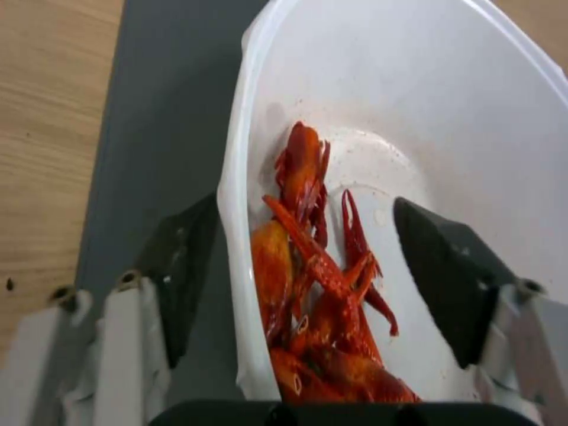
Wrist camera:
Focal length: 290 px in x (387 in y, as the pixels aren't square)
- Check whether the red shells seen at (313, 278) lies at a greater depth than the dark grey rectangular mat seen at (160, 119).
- no
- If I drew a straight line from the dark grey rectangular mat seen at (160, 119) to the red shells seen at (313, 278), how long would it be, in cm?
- approx. 11.9 cm
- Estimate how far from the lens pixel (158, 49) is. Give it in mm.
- approx. 191 mm
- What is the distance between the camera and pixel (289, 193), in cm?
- approx. 16.3 cm
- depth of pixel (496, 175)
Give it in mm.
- approx. 195 mm
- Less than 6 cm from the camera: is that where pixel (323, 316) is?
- no
